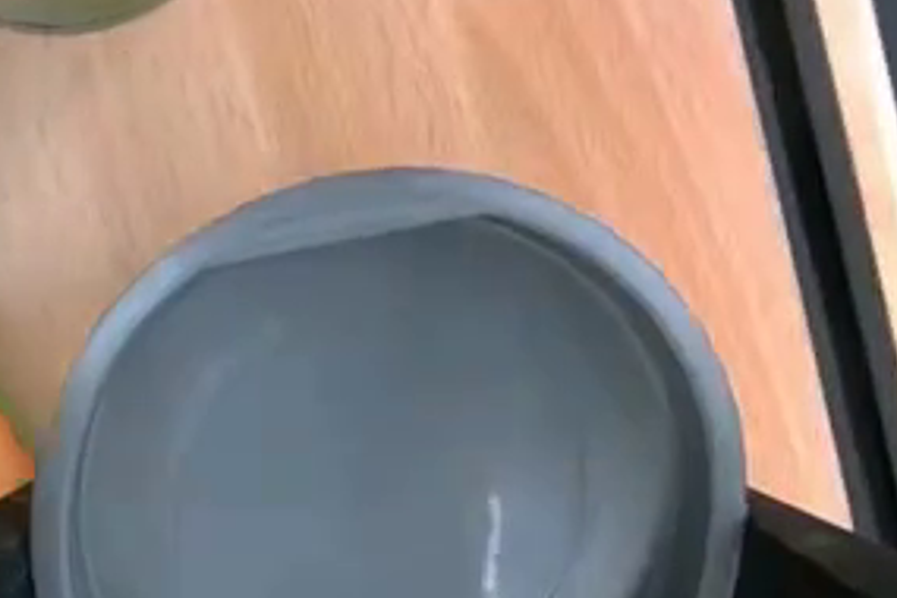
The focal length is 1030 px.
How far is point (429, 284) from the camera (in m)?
0.097
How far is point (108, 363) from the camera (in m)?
0.090
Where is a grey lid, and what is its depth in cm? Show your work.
Pixel: (391, 486)
Opposite edges: (36, 513), (741, 513)
Size in the image = 741 − 36 = 705 px
True size ≈ 6.5 cm
Distance from the camera = focal length × true size ÷ size in the image = 1030 × 6.5 ÷ 705 = 9.5 cm
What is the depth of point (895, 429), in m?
0.210
